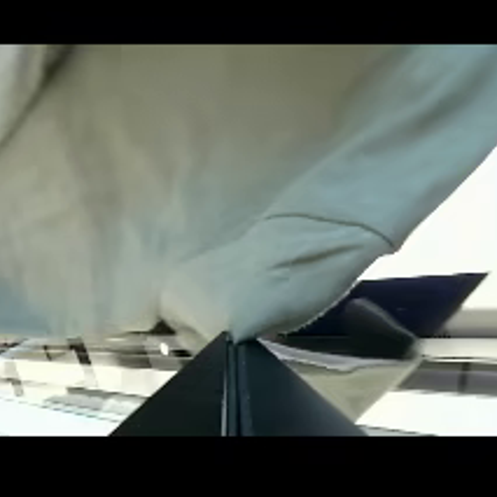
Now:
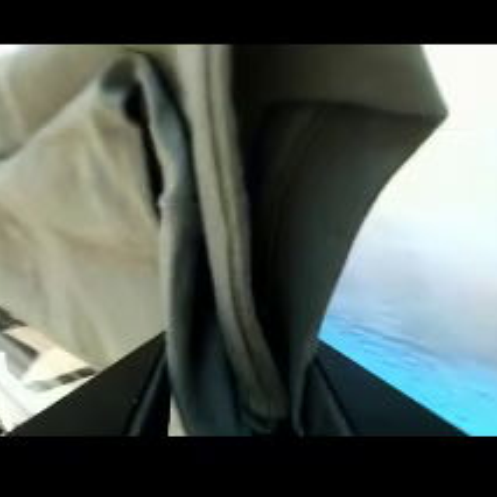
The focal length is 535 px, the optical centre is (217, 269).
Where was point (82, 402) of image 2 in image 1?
on the gripper
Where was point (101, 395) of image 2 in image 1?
on the gripper
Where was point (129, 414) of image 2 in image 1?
on the gripper
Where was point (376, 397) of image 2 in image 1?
on the gripper
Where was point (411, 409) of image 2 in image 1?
on the gripper
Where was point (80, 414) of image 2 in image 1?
on the gripper
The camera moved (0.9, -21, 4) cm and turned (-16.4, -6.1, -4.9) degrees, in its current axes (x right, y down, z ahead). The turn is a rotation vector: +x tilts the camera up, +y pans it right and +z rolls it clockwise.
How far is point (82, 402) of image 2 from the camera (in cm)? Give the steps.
Match in image 1: it moves with the camera, so can't triangulate
Estimated depth ≈ 11.7 cm
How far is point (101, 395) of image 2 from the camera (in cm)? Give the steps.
Match in image 1: it moves with the camera, so can't triangulate
Estimated depth ≈ 12.0 cm
